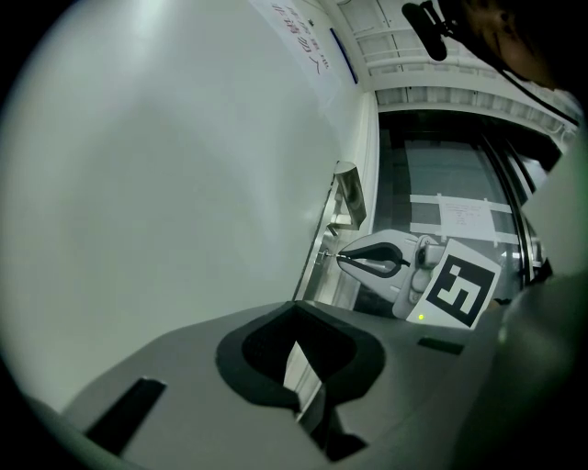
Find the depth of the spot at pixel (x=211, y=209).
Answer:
The spot at pixel (x=211, y=209) sits about 3.7 inches away.
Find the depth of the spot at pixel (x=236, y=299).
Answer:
The spot at pixel (x=236, y=299) sits about 4.7 inches away.
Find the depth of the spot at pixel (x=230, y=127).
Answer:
The spot at pixel (x=230, y=127) sits about 3.6 inches away.
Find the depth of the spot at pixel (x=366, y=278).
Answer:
The spot at pixel (x=366, y=278) sits about 6.9 inches away.
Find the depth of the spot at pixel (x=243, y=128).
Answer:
The spot at pixel (x=243, y=128) sits about 4.1 inches away.
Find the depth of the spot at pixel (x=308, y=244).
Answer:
The spot at pixel (x=308, y=244) sits about 8.5 inches away.
